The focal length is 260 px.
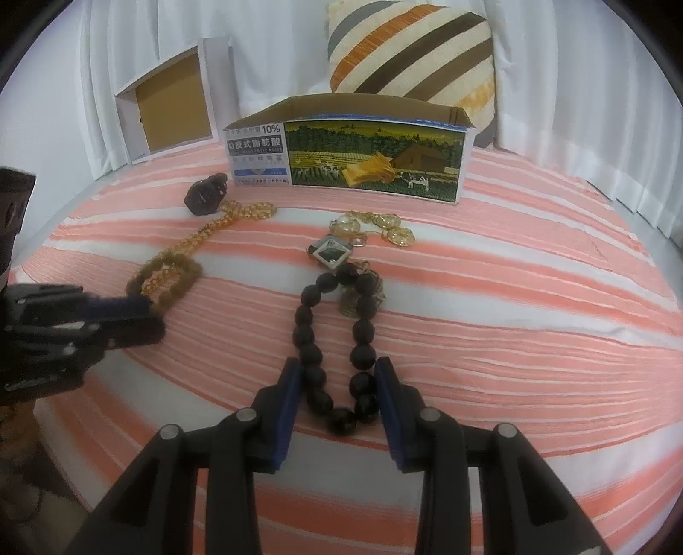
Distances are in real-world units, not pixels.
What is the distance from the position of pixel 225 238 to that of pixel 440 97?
50.7 cm

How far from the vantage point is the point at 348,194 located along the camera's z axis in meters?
0.258

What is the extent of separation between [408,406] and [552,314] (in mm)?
144

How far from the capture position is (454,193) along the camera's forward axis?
0.769 ft

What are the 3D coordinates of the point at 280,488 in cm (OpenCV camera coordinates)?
(-2.3, 8.1, 8.5)

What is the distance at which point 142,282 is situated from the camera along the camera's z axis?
178 mm

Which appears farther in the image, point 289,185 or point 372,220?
point 289,185

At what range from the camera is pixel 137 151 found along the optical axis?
0.651 meters

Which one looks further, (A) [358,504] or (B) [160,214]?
(B) [160,214]

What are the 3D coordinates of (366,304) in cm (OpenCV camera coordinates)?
(1.6, 0.5, 14.5)

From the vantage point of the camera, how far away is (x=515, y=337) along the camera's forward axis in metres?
0.132

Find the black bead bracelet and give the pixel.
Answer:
(337,340)

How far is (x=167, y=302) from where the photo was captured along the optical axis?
0.162 metres

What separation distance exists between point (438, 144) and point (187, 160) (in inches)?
20.58

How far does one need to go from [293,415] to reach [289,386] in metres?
0.011

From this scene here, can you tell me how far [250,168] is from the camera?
0.276 meters

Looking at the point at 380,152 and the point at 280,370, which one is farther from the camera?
the point at 380,152

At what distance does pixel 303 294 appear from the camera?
15.0 cm
